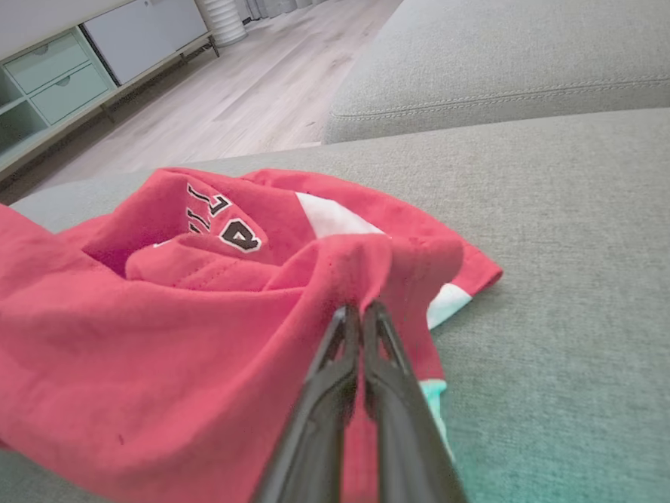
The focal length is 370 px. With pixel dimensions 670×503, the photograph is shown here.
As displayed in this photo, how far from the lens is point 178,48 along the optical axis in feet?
8.118

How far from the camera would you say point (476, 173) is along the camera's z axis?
0.220m

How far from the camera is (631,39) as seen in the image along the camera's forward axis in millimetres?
361

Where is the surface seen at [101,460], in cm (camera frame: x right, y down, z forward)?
(-7.4, 6.6, 11.4)

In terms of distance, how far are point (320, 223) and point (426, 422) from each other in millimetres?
112

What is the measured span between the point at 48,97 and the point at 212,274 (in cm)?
222.7

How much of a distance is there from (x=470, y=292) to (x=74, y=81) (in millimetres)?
2366

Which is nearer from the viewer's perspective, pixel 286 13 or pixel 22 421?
pixel 22 421

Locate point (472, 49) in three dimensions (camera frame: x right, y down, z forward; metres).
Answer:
(0.161, -0.235, 0.441)

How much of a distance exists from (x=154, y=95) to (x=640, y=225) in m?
2.818

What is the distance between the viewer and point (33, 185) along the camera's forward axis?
1.827 meters

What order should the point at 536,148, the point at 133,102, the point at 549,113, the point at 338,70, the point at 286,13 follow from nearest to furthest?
1. the point at 536,148
2. the point at 549,113
3. the point at 338,70
4. the point at 133,102
5. the point at 286,13

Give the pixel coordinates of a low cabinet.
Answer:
[23, 81]

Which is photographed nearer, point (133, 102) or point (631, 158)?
point (631, 158)

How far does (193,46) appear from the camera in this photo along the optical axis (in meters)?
2.590

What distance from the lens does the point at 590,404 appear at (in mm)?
106

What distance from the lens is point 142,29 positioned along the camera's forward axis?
224.1 centimetres

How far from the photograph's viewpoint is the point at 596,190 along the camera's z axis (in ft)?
0.584
